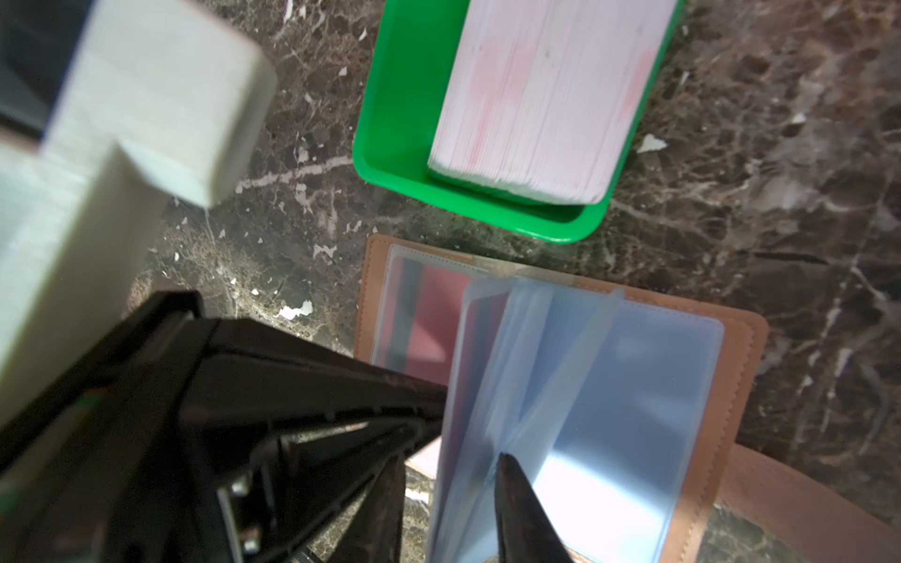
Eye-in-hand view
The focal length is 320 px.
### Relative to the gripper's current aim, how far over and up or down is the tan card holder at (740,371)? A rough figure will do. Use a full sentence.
You point straight at the tan card holder at (740,371) after moving 10 cm right and 2 cm up.

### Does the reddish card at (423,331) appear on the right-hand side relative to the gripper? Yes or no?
No.

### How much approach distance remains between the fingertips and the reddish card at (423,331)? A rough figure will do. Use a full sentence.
The gripper's remaining advance to be level with the reddish card at (423,331) is 7 cm.

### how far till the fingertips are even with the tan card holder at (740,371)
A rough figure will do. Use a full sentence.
Only counting the approach direction, the tan card holder at (740,371) is forward of the fingertip plane by 2 cm.

